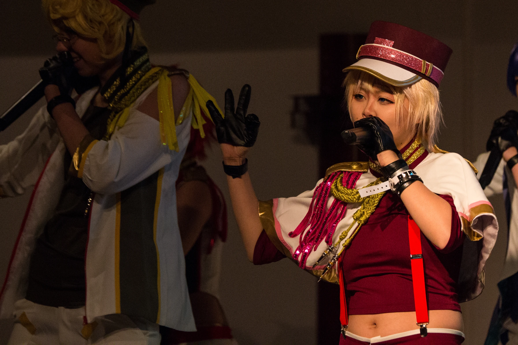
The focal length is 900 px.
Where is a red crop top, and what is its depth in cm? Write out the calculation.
Pixel: (390, 262)
Endpoints: (254, 254), (459, 267)
Apparent span = √((459 - 254)² + (267 - 254)²) = 205 px
Physical span ≈ 42.6 cm
Depth = focal length · physical span / apparent span = 900 · 42.6 / 205 = 187.0 cm
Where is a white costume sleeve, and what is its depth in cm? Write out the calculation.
Pixel: (129, 154)
Endpoints: (84, 182), (189, 118)
Apparent span = √((189 - 84)² + (182 - 118)²) = 123 px
Physical span ≈ 30.2 cm
Depth = focal length · physical span / apparent span = 900 · 30.2 / 123 = 221.0 cm
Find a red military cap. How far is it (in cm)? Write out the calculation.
Pixel: (401, 55)
Endpoints: (359, 49), (447, 62)
Apparent span = √((447 - 359)² + (62 - 49)²) = 89 px
Physical span ≈ 19.1 cm
Depth = focal length · physical span / apparent span = 900 · 19.1 / 89 = 193.1 cm
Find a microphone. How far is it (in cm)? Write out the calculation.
Pixel: (356, 135)
Endpoints: (342, 137), (372, 134)
Apparent span = √((372 - 342)² + (137 - 134)²) = 30 px
Physical span ≈ 6.1 cm
Depth = focal length · physical span / apparent span = 900 · 6.1 / 30 = 183.0 cm
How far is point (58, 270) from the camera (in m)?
2.257
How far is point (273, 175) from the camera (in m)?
2.936
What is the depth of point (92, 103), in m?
2.444
